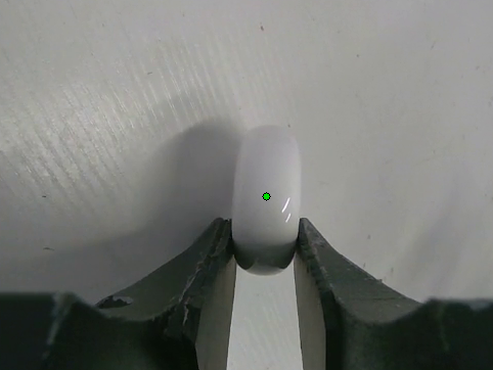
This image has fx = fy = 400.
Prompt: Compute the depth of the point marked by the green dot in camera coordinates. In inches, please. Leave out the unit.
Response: 4

